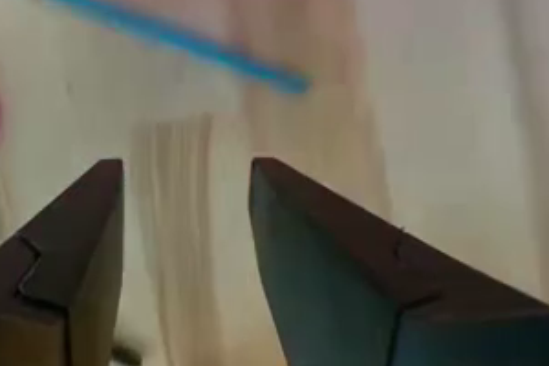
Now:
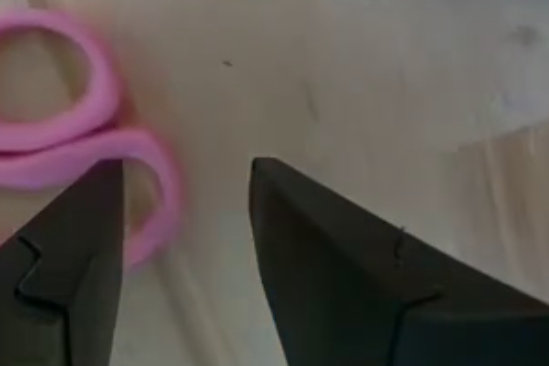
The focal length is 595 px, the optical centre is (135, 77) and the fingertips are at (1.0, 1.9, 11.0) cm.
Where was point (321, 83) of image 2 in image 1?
[76, 78]
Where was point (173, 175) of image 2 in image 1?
out of view
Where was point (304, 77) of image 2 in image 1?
[68, 74]
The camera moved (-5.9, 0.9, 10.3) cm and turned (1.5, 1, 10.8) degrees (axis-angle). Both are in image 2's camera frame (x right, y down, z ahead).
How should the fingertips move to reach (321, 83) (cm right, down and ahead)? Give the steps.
Match in image 1: (76, 78)
Lens distortion: small
Corrected for the turn = (76, 78) rotated by (-1.5, -1, -10.8) degrees = (68, 106)
Shift in x = 68 - 321 = -253 px
Pixels from centre = 68 - 135 = -67 px
Depth = (focal length · move right - pixels from centre · move ahead) / shift = (595 · (-5.9) - (-67) · 10.3) / (-253) = (-3510.5 - (-690.1)) / (-253) = -2820.4 / (-253) = 11.1 cm
Right of the camera = (x - centre x) · depth / focal length = (321 - 135) · 11.1 / 595 = 3.5 cm
Down from the camera = (y - centre y) · depth / focal length = (83 - 77) · 11.1 / 595 = 0.1 cm
From the fingertips = (right, down, depth) - fingertips = (3.5, 0.1, 11.1) - (1.0, 1.9, 11.0) = (2.5, -1.8, 0.1) cm
Between the fingers? maybe
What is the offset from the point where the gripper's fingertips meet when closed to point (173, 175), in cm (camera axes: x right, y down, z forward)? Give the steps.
Match in image 1: out of view, so can't triangulate
Depth by eye ≈ 11.6 cm
Right of the camera = (x - centre x) · depth / focal length = (173 - 135) · 11.6 / 595 = 0.7 cm
Down from the camera = (y - centre y) · depth / focal length = (175 - 77) · 11.6 / 595 = 1.9 cm
From the fingertips = (right, down, depth) - fingertips = (0.7, 1.9, 11.6) - (1.0, 1.9, 11.0) = (-0.3, 0.0, 0.6) cm
Between the fingers? maybe
